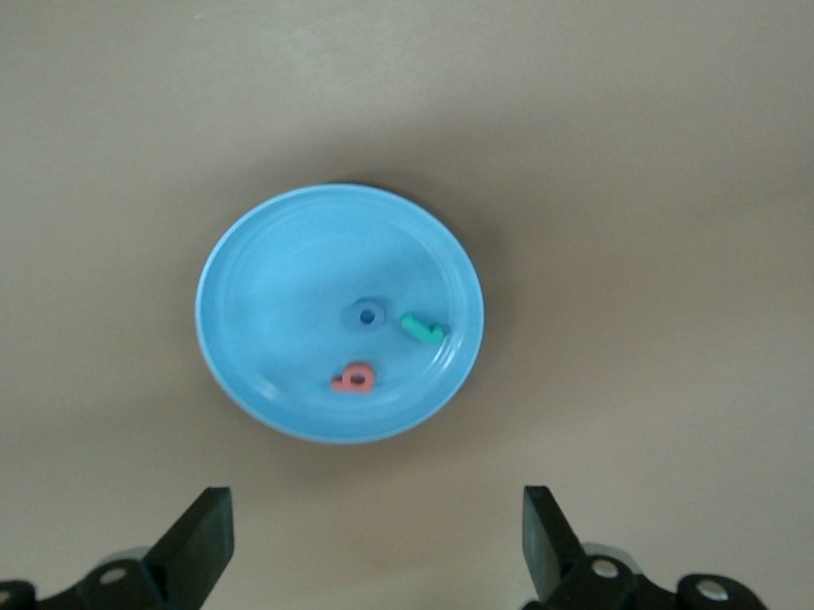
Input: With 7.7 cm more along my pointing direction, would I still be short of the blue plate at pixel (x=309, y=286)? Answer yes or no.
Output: Yes
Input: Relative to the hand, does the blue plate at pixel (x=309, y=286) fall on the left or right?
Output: Left, I think.
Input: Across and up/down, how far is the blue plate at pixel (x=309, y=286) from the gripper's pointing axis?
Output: Move the gripper 6.1 cm to the left and 6.3 cm up.
